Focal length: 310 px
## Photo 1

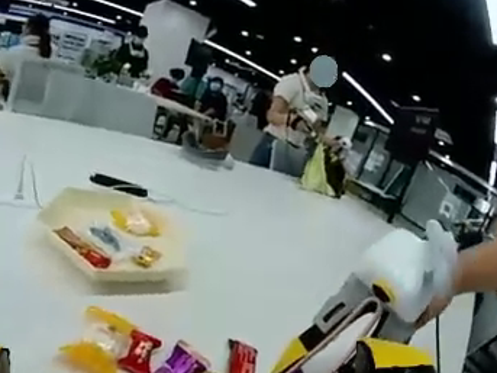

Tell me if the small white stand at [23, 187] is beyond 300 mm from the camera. yes
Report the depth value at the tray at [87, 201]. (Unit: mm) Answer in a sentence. I'd say 427 mm.
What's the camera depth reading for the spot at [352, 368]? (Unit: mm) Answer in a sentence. Its depth is about 237 mm.
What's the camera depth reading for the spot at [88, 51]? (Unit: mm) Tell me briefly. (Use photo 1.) 4668 mm.
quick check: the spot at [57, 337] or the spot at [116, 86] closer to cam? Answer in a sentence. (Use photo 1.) The spot at [57, 337] sits closer.
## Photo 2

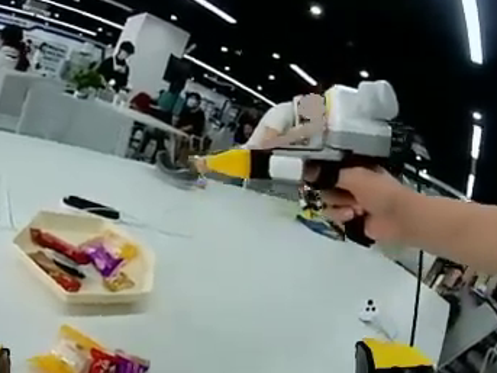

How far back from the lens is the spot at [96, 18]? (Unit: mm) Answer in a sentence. The camera is 4869 mm from the spot at [96, 18].
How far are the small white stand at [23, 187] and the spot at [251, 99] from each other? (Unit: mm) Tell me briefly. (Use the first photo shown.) Looks like 5058 mm.
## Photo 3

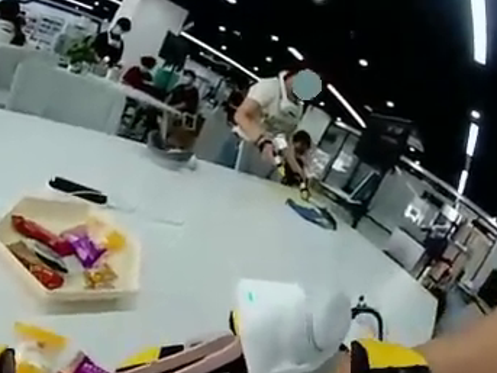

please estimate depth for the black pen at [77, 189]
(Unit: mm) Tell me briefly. Approximately 510 mm.
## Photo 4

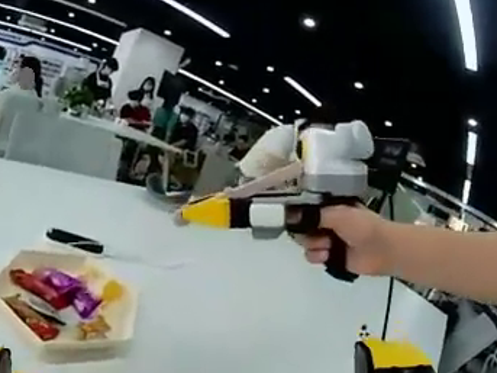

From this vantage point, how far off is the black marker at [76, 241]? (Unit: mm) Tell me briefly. Close to 507 mm.
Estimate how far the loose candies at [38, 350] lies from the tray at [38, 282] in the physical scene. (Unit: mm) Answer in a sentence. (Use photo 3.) I get 86 mm.
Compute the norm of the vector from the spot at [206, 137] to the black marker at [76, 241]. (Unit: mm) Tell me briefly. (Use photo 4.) Around 4951 mm, point to point.
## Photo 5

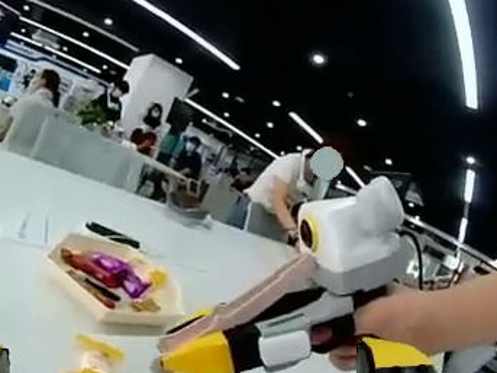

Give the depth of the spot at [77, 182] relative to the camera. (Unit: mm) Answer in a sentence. I'd estimate 875 mm.
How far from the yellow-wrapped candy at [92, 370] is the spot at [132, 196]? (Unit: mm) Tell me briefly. Around 933 mm, point to point.
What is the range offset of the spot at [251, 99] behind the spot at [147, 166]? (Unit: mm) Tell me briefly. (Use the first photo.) 4432 mm farther.
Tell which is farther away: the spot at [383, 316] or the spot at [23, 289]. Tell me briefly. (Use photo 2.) Probably the spot at [383, 316].
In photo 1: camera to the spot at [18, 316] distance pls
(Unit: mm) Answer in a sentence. It's roughly 200 mm from the lens.
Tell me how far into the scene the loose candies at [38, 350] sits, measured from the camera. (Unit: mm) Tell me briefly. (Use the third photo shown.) Somewhere near 193 mm.
